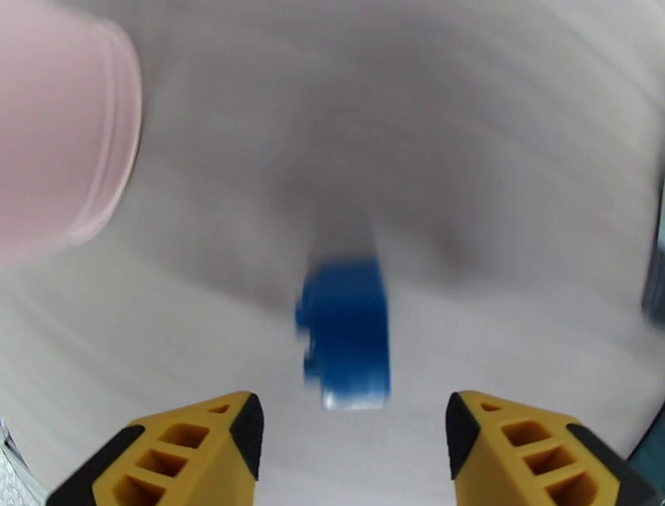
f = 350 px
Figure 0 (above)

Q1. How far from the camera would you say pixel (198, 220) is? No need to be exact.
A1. About 11 centimetres.

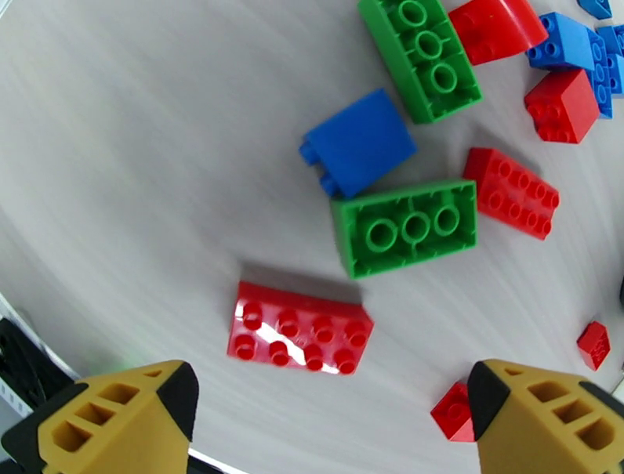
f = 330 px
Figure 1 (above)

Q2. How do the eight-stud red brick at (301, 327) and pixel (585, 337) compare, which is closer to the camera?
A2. The eight-stud red brick at (301, 327) sits closer.

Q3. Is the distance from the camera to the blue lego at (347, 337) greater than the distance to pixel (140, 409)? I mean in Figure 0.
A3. No.

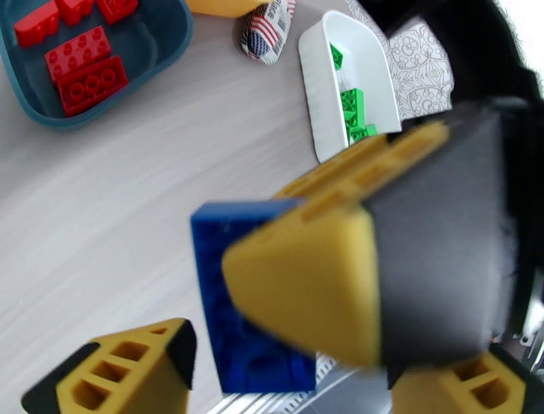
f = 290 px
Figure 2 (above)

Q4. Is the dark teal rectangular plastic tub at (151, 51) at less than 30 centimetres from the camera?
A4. Yes.

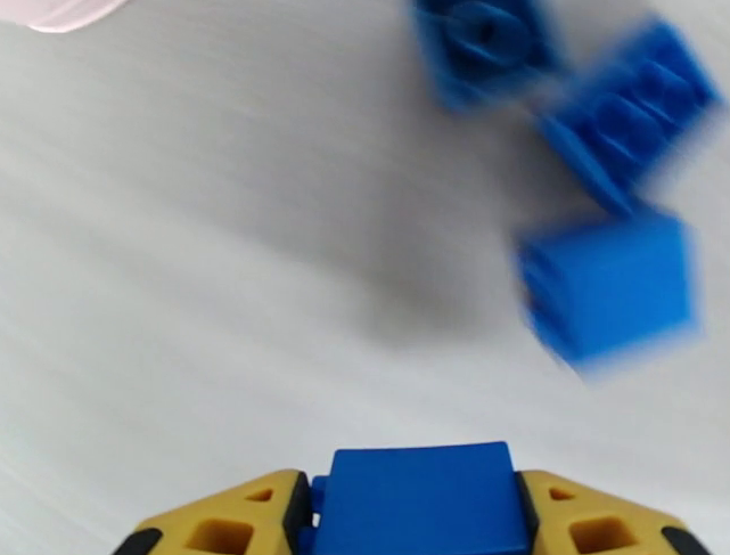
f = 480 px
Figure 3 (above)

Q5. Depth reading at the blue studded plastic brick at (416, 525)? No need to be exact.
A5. It's 7 centimetres away.

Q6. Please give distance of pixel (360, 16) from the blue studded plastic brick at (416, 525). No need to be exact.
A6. About 12 centimetres apart.

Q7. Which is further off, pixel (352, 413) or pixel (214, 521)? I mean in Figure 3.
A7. I think pixel (352, 413).

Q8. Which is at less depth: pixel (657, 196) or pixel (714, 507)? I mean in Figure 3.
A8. Going with pixel (657, 196).

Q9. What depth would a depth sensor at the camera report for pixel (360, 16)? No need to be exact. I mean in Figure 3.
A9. The camera is 12 centimetres from pixel (360, 16).

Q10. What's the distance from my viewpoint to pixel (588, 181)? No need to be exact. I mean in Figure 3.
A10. 11 centimetres or so.

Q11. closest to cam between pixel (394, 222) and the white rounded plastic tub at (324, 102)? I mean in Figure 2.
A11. pixel (394, 222)

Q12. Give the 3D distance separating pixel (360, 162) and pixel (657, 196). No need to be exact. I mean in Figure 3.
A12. That's roughly 9 centimetres.

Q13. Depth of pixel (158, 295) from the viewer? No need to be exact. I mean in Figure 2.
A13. It's roughly 24 centimetres from the lens.

